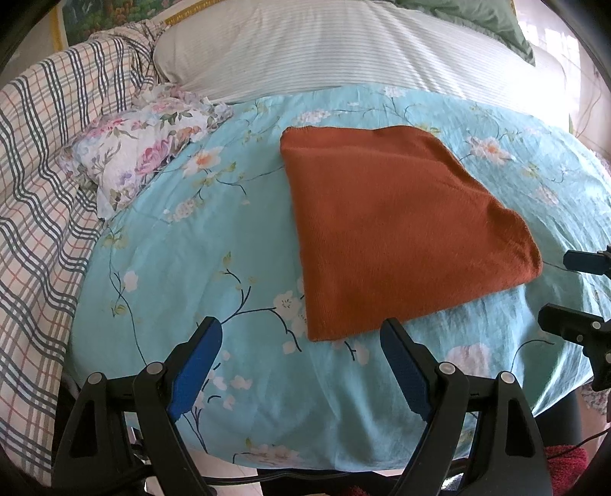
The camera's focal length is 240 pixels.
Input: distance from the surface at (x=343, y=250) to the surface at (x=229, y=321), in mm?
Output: Approximately 116 millimeters.
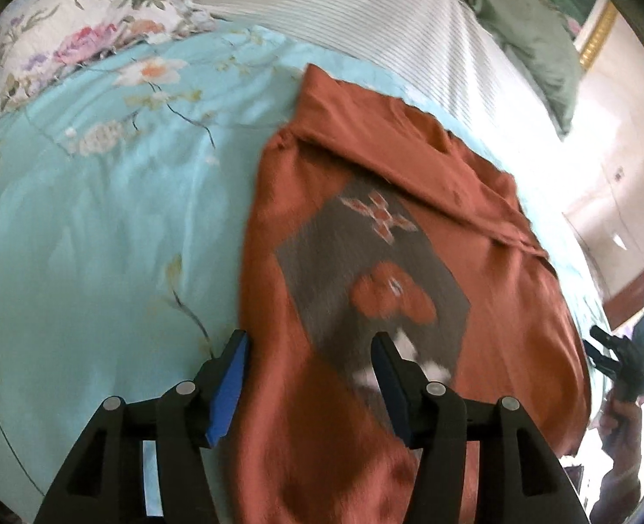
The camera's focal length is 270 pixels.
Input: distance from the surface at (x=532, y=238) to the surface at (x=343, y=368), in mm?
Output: Approximately 418 millimeters.
